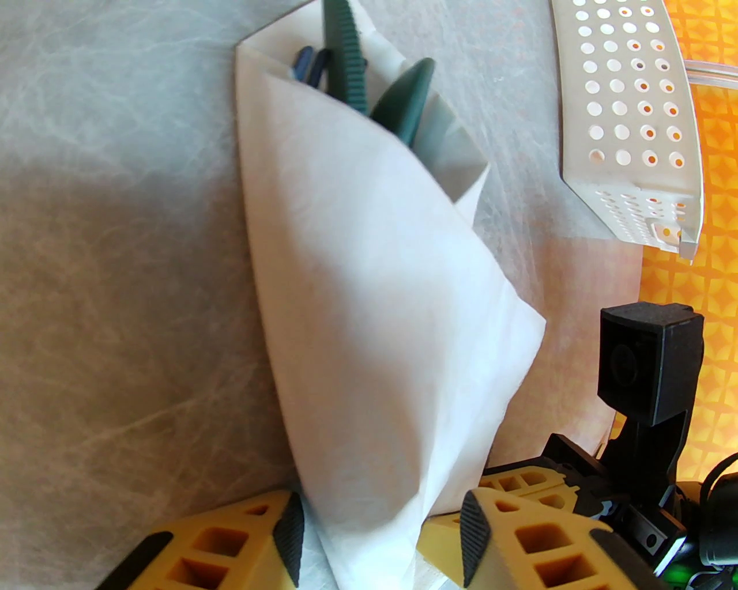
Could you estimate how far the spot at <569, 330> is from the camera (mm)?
231mm
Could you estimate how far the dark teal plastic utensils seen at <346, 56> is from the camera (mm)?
65mm
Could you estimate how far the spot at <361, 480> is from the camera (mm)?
84mm
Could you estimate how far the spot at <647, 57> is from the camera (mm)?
129mm
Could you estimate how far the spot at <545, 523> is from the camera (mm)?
65mm
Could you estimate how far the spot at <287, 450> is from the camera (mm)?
90mm
